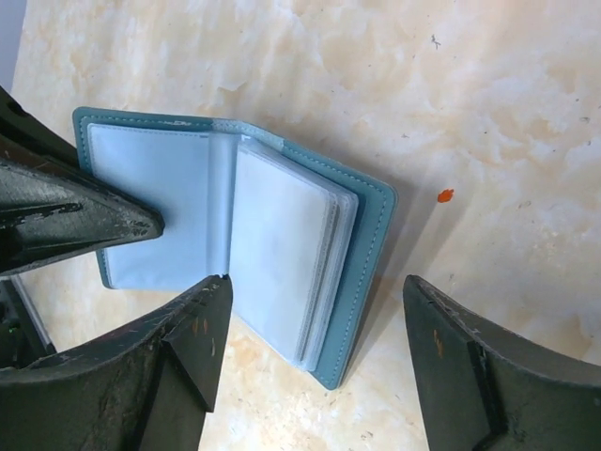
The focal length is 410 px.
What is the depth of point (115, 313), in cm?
33.3
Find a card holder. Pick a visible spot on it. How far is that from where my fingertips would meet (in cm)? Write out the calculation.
Where the fingertips would meet: at (314, 284), depth ≈ 14.9 cm
Card holder: at (160, 155), depth ≈ 18.4 cm
Forward = object depth - fingertip depth = 18.4 - 14.9 = 3.5 cm
Right of the fingertips ≈ -7.1 cm
Down from the fingertips ≈ -5.3 cm
Total distance = sqrt(forward^2 + right^2 + down^2) = sqrt(3.5^2 + (-7.1)^2 + (-5.3)^2) = 9.5 cm
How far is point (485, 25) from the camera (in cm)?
15.6
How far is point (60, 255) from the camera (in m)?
0.190
